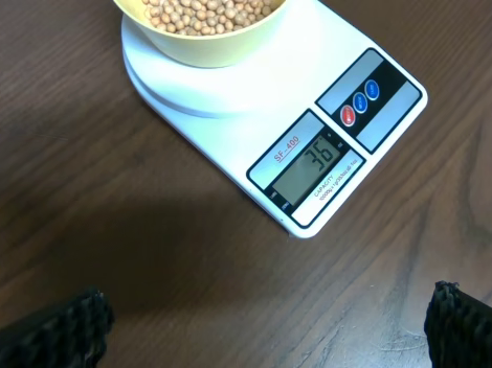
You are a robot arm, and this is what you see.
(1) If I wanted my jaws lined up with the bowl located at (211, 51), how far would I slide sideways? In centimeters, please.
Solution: left by 3.6cm
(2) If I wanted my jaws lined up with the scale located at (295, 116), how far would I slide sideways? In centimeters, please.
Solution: right by 1.7cm
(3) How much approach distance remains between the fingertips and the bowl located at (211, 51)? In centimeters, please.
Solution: 15.5cm
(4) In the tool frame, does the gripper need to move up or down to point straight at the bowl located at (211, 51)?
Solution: up
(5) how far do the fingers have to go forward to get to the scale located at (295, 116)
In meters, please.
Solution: 0.166m
